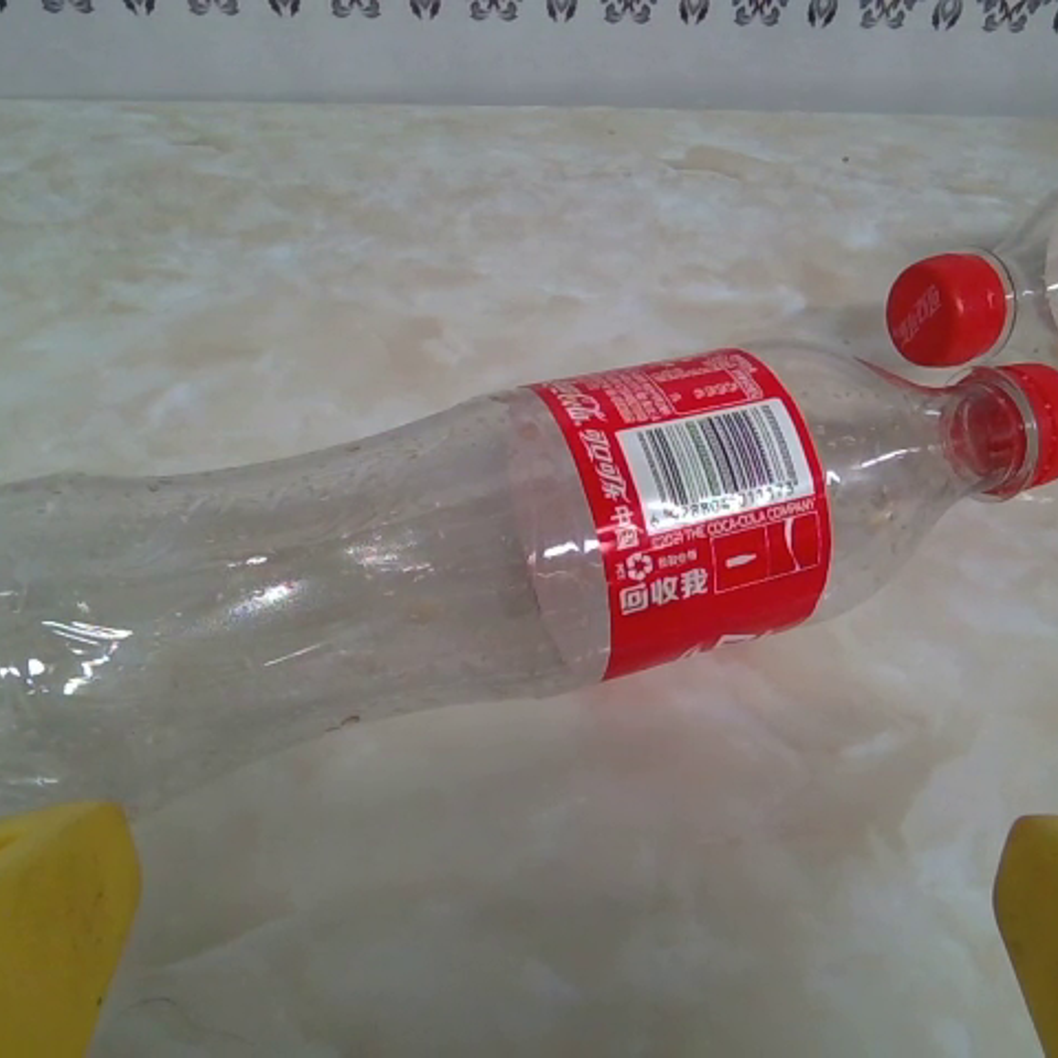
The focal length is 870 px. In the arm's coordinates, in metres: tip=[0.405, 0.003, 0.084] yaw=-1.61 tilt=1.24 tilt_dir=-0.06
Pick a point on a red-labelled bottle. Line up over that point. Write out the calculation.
Red-labelled bottle: pixel (422, 574)
Where the gripper would land: (539, 1038)
Gap right in the image ≈ -0.024 m
Gap up in the image ≈ 0.060 m
Image right, in the arm's axes = (cos(yaw), sin(yaw)) = (cos(-1.61), sin(-1.61)) = (-0.039, -0.999)
Image up, in the arm's axes = (-sin(yaw), cos(yaw)) = (0.999, -0.039)
Move = gap right · image right + gap up · image up = -0.024 · (-0.039, -0.999) + 0.060 · (0.999, -0.039) = (0.061, 0.022) m
Goal = tip + move = (0.405, 0.003) + (0.061, 0.022) = (0.466, 0.025) m
Length of the move = √(0.061² + 0.022²) = 0.065 m
Lined up before the move (within 0.02 m)? 0.065 ≥ 0.02, so no
